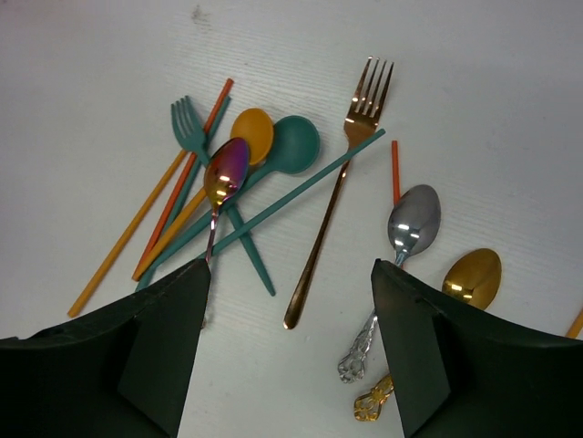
**Question:** Estimate the camera's range to the iridescent spoon at [227, 170]. No need to be exact.
**Answer:** Roughly 27 centimeters

**Question:** Can you tell how far the teal fork at [188, 124] is from the camera? No need to be exact.
**Answer:** Roughly 28 centimeters

**Question:** i need the depth for the rose-gold fork at [329, 215]
No need to be exact.
**Answer:** Roughly 27 centimeters

**Question:** Need depth of the gold spoon at [472, 276] from the camera. No need to be exact.
**Answer:** Roughly 25 centimeters

**Question:** Check which of the teal chopstick at [301, 187] and pixel [47, 161] is farther from the camera.
**Answer:** Pixel [47, 161]

**Question:** How far away from the viewer does the orange spoon at [252, 132] sit? No need to be exact.
**Answer:** Roughly 27 centimeters

**Question:** Need to know the nearer one: pixel [295, 403] or pixel [552, 114].
**Answer:** Pixel [552, 114]

